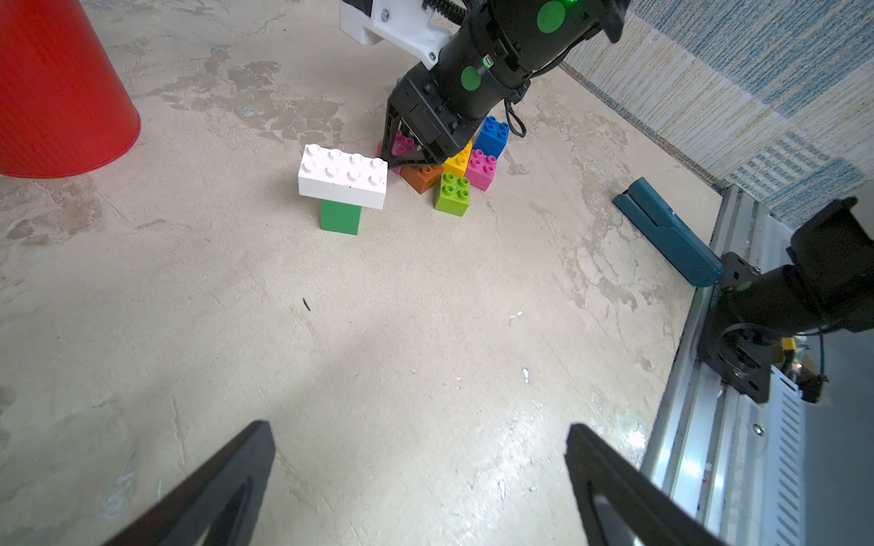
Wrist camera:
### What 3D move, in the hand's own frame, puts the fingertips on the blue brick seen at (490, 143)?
right: 2.9 in, then up: 1.9 in, then forward: 12.1 in

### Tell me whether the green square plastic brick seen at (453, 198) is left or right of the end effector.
right

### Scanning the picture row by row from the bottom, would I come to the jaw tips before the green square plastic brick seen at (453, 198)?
yes

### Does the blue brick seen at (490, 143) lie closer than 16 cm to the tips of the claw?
no

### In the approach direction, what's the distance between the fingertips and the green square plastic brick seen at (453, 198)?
9.3 in

